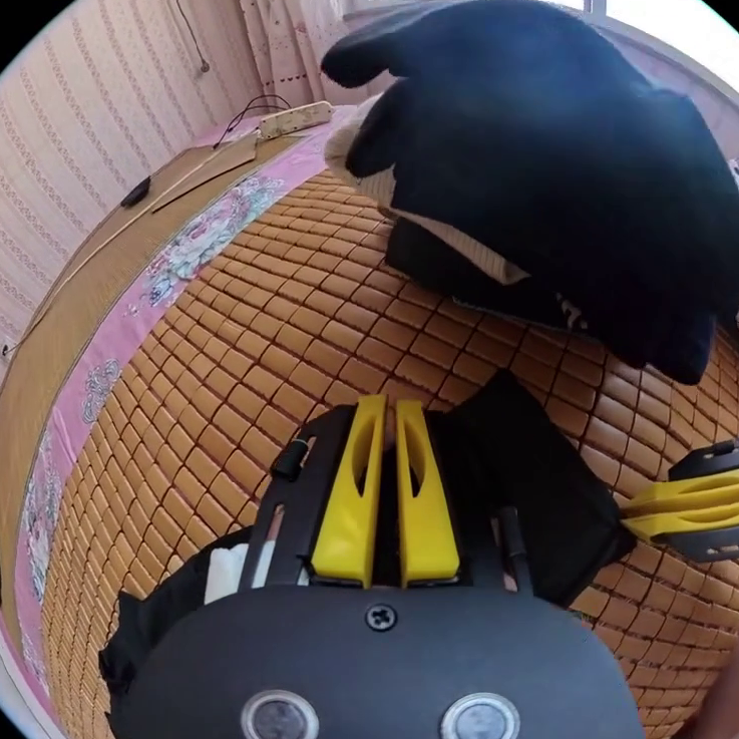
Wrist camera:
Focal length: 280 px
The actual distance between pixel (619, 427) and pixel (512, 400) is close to 9.7 cm.
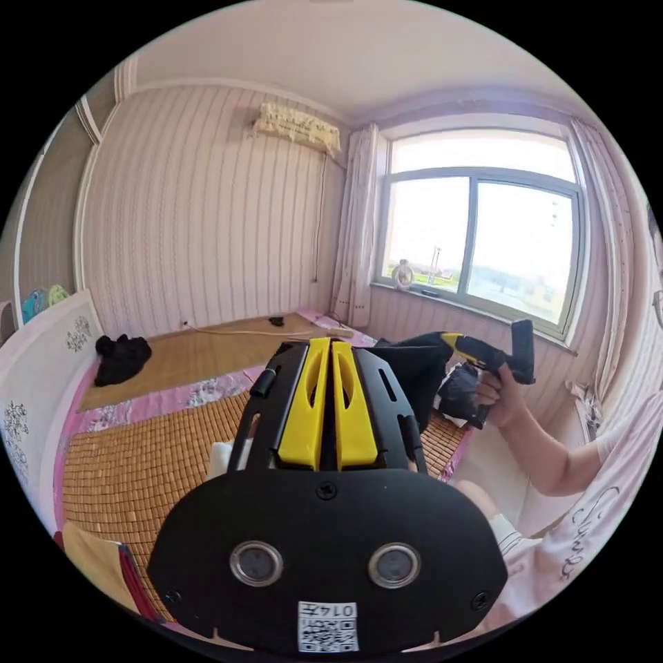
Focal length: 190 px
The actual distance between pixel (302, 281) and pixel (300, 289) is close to 8.7 cm.
